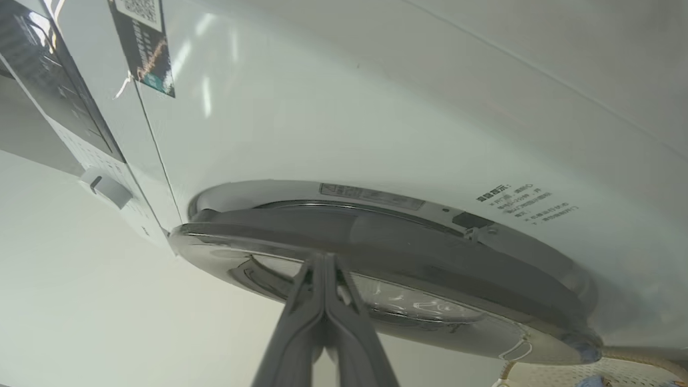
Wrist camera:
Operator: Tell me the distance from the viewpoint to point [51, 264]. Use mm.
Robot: The depth is 1022 mm.
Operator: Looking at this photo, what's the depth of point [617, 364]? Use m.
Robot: The depth is 0.425 m.
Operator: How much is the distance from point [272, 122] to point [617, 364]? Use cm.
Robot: 53.6 cm
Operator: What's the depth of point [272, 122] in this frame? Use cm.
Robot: 15.0 cm.
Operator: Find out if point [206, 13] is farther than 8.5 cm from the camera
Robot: yes
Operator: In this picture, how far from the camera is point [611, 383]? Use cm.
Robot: Approximately 47.0 cm.
